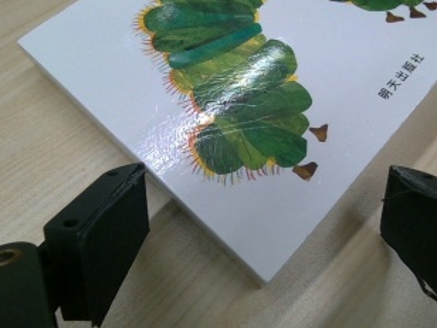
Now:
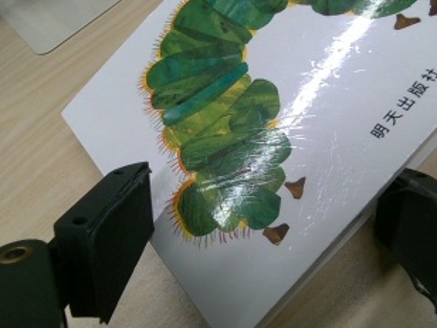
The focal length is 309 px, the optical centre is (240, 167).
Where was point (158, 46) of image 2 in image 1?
out of view
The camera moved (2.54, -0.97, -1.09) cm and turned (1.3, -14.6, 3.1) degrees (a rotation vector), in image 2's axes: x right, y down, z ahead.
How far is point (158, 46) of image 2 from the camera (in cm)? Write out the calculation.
Match in image 1: out of view, so can't triangulate
Depth ~ 12.4 cm
